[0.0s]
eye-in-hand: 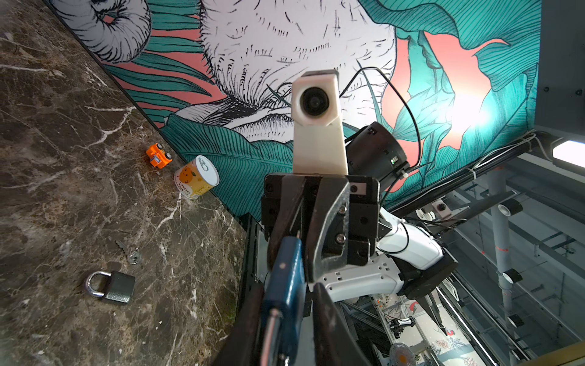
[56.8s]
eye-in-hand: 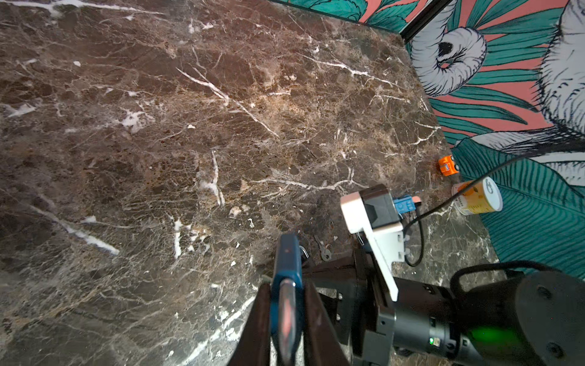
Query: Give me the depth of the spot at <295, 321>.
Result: about 6.9 centimeters
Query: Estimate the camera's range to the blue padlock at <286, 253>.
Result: about 9.7 centimeters
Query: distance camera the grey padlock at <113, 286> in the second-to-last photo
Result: about 24.6 centimeters
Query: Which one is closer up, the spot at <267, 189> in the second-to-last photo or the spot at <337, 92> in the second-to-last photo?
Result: the spot at <337, 92> in the second-to-last photo
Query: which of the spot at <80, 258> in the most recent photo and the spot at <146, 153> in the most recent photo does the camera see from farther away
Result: the spot at <146, 153> in the most recent photo
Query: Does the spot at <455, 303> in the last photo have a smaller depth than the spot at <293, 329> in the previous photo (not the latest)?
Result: nope
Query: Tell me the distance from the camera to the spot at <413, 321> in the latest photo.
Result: about 18.0 centimeters
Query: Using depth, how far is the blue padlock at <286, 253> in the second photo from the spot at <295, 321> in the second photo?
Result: about 3.1 centimeters
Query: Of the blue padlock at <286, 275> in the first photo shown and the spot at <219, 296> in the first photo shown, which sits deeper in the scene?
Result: the spot at <219, 296> in the first photo shown
